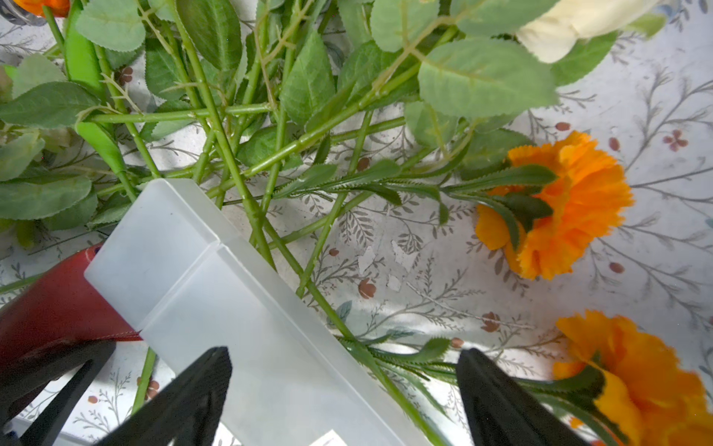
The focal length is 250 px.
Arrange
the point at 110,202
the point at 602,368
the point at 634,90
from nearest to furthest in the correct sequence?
the point at 602,368
the point at 634,90
the point at 110,202

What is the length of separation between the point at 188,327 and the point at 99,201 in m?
0.142

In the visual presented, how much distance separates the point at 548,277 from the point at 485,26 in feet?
0.371

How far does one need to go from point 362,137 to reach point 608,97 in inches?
6.13

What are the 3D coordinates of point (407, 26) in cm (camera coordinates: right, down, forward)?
(3.0, -8.6, 12.0)

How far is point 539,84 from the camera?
94 millimetres

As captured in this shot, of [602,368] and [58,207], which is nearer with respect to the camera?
[602,368]

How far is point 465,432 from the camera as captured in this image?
159mm

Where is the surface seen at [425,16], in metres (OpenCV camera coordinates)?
(0.038, -0.088, 0.116)

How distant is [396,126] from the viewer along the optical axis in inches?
6.69

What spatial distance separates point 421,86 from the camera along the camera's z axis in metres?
0.116

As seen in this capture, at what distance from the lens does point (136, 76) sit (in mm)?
198

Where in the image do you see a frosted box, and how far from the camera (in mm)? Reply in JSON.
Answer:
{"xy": [247, 309], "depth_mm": 122}

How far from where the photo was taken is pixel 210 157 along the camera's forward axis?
17.6cm

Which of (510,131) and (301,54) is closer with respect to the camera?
(301,54)

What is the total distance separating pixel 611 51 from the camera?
0.157 meters

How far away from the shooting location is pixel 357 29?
0.462ft

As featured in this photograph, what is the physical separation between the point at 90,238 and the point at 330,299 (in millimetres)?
197
